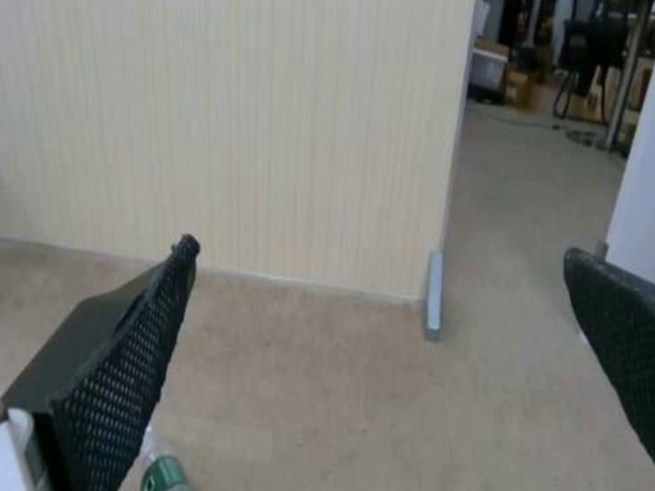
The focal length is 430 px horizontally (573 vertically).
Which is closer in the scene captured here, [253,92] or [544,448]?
[544,448]

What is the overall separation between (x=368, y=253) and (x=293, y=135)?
280mm

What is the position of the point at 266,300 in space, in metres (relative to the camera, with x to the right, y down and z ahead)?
(-0.144, 0.100, 1.050)

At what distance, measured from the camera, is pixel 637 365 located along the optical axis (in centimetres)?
9.0

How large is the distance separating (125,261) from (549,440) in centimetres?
103.0

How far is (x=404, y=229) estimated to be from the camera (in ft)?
3.457

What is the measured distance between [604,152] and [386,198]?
93.18 inches

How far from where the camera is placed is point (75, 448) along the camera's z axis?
7.6cm

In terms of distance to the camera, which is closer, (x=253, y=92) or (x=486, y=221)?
(x=253, y=92)

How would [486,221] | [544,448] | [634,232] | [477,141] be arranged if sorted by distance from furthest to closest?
[477,141]
[486,221]
[634,232]
[544,448]

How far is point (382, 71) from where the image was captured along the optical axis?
37.84 inches

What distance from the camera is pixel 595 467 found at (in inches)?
28.45

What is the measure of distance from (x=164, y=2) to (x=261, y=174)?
13.42 inches

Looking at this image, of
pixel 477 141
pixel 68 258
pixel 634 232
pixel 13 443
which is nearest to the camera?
pixel 13 443

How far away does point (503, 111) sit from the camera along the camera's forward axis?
3539 millimetres

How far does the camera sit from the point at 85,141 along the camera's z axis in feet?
3.525

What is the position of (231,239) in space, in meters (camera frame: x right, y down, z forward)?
(-0.238, -0.009, 1.108)

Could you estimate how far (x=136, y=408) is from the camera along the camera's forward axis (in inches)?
3.73

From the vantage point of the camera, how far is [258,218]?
108.6 centimetres

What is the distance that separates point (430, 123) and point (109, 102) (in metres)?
0.742

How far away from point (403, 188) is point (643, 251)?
55.2cm

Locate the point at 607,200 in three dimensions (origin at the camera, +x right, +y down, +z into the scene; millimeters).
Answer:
(1302, -156, 1945)

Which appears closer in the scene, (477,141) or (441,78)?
(441,78)
